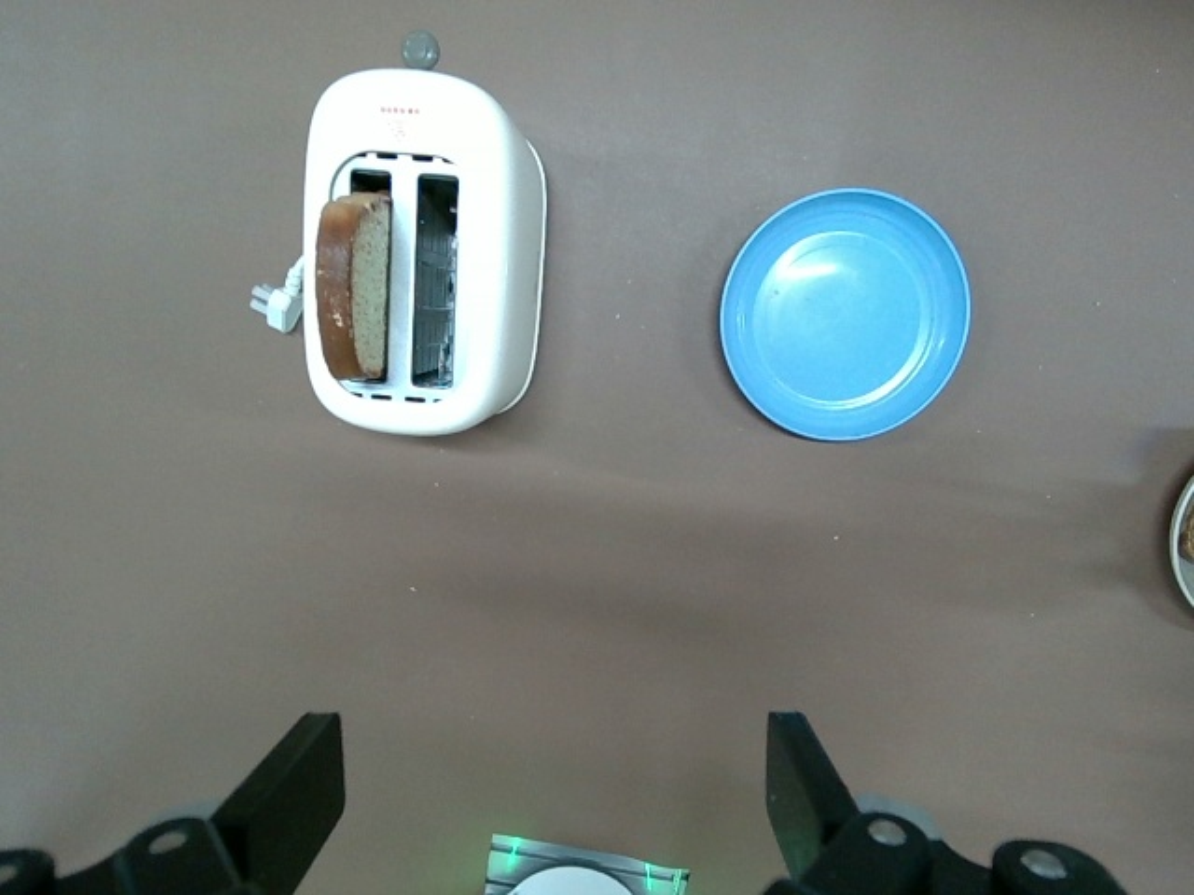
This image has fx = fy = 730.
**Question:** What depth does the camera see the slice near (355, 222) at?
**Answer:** 386 mm

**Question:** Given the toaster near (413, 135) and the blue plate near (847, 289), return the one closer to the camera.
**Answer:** the toaster

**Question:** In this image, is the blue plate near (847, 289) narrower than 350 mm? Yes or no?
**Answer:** yes

